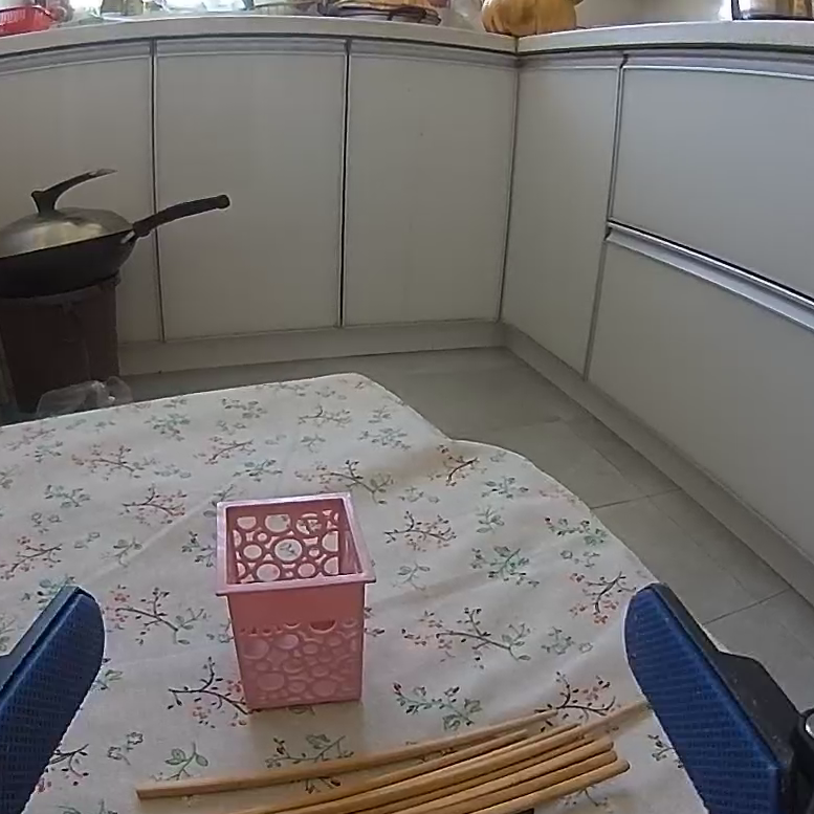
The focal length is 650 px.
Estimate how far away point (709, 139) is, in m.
0.825
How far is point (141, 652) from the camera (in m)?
0.378
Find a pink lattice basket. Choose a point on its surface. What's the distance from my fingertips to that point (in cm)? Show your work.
Where the fingertips would meet: at (367, 583), depth: about 13.1 cm
Pink lattice basket: at (306, 583), depth: about 30.3 cm
Ahead = object depth - fingertip depth = 30.3 - 13.1 = 17.2 cm
Right of the fingertips: about -3.0 cm
Down from the fingertips: about 4.6 cm
Distance = sqrt(ahead^2 + right^2 + down^2) = sqrt(17.2^2 + (-3.0)^2 + 4.6^2) = 18.1 cm
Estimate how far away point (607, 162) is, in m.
1.085
